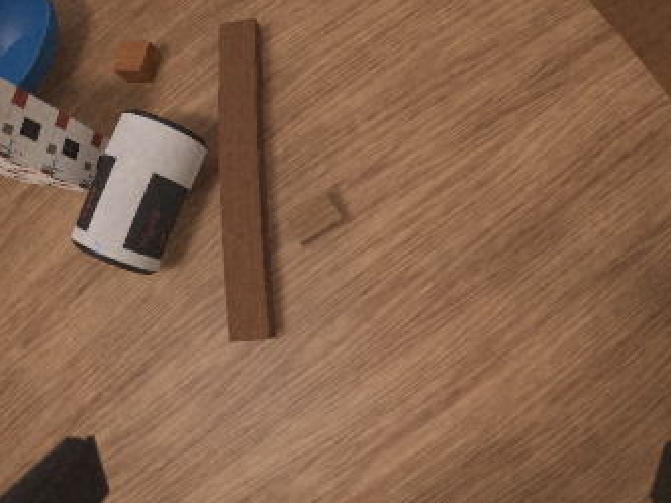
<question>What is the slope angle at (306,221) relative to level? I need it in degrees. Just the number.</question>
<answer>0</answer>
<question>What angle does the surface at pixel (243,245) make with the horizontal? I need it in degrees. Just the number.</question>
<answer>0</answer>
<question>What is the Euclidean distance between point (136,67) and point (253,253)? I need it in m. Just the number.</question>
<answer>0.20</answer>
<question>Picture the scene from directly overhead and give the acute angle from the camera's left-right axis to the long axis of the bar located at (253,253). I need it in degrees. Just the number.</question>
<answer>85</answer>
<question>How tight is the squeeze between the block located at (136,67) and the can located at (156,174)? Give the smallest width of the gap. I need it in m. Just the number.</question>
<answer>0.05</answer>
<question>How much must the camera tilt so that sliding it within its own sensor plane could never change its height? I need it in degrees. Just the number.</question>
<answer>10</answer>
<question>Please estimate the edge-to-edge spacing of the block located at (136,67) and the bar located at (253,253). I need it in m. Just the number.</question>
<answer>0.06</answer>
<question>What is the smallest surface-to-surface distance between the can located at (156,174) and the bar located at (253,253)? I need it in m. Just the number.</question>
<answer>0.01</answer>
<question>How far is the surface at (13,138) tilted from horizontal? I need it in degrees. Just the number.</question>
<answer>90</answer>
